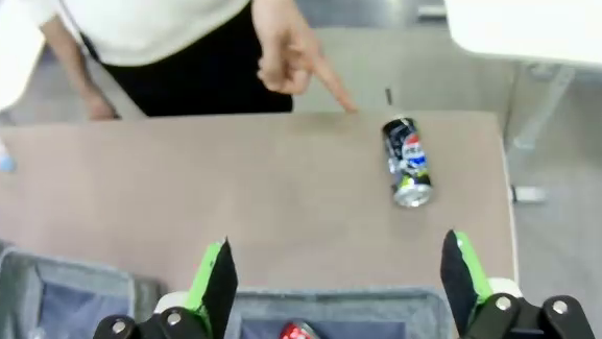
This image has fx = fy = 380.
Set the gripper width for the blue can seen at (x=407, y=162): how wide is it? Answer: about 5.2 centimeters
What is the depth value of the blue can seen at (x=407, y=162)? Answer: about 48.2 centimeters
